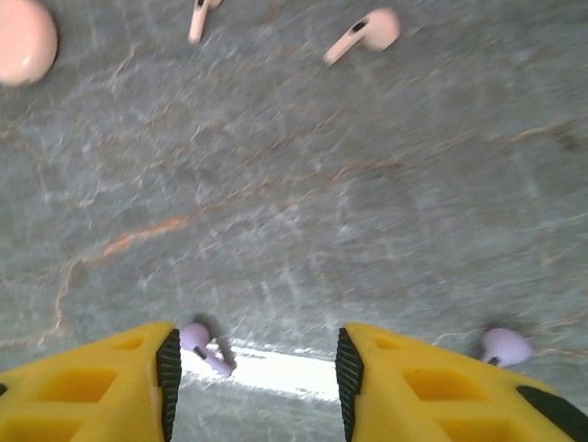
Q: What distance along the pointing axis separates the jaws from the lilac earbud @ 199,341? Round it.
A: 3 inches
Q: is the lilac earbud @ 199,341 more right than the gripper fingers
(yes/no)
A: no
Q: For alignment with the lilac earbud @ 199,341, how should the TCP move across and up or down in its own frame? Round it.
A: left 1 inch / down 3 inches
